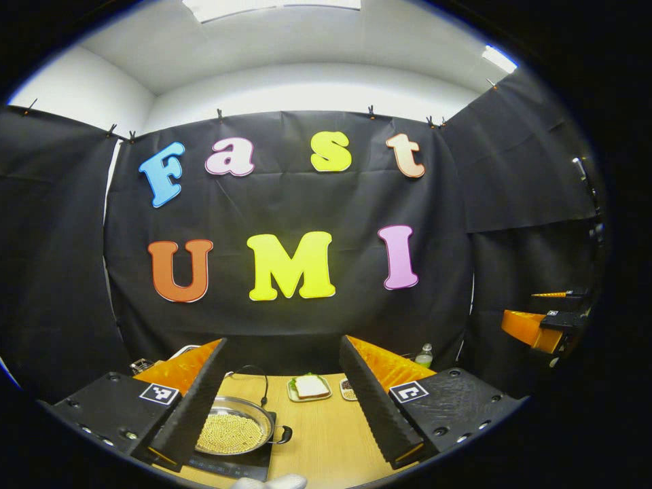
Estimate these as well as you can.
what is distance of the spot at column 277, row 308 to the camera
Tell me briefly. About 0.787 m from the camera.
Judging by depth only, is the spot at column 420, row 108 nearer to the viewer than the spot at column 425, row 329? No.
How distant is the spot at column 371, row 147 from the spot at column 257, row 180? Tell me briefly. Around 0.566 m.
